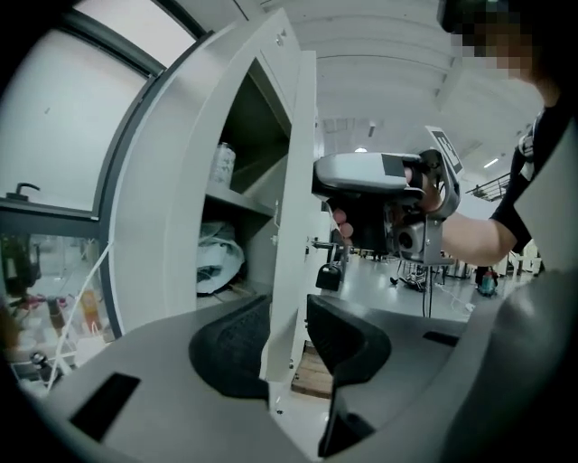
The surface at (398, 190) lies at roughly 0.087 m from the camera.
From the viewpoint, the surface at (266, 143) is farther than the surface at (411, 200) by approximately 0.273 m.
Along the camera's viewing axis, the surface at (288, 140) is 0.359 m out.
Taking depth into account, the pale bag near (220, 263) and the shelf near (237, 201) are 0.135 m apart.
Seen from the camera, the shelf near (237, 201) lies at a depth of 0.232 m.
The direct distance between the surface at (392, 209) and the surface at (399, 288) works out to 2.870 m.
